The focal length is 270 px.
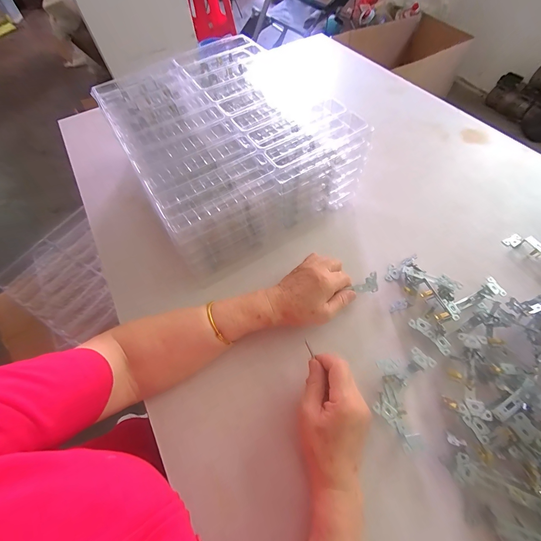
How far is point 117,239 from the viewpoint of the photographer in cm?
51.1

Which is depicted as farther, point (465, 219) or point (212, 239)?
point (465, 219)

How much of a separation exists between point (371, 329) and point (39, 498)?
392 mm

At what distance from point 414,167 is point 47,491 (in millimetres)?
698

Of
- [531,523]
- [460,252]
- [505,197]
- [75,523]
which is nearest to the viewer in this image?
[75,523]

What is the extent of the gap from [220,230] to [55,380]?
24.3cm

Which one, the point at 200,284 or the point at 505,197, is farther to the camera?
the point at 505,197

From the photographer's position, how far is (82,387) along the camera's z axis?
0.879 feet

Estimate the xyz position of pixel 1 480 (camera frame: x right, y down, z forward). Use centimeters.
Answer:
(-17.7, 13.8, 17.6)

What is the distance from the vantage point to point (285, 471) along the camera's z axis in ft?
1.10

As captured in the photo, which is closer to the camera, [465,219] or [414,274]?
[414,274]

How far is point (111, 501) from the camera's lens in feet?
0.69

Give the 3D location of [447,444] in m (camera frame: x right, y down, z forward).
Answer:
(0.214, 0.211, 0.326)

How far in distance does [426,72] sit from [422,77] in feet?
0.10

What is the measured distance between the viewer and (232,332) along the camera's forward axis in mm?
364

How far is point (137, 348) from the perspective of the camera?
1.124ft

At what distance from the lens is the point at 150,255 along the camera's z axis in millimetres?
495

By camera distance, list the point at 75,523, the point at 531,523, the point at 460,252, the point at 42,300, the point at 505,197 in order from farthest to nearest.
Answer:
1. the point at 42,300
2. the point at 505,197
3. the point at 460,252
4. the point at 531,523
5. the point at 75,523

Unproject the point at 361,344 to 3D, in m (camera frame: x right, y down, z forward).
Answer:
(0.135, 0.110, 0.398)

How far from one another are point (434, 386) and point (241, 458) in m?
0.28

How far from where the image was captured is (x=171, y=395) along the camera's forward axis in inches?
14.67

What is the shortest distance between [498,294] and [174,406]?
0.51 meters

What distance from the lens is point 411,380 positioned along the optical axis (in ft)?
1.23
